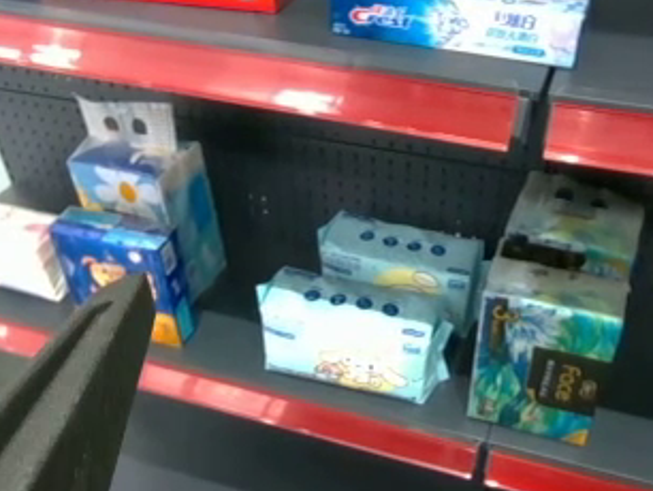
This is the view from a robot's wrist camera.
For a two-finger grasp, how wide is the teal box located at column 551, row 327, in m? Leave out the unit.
0.129
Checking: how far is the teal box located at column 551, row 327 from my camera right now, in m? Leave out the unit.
0.665
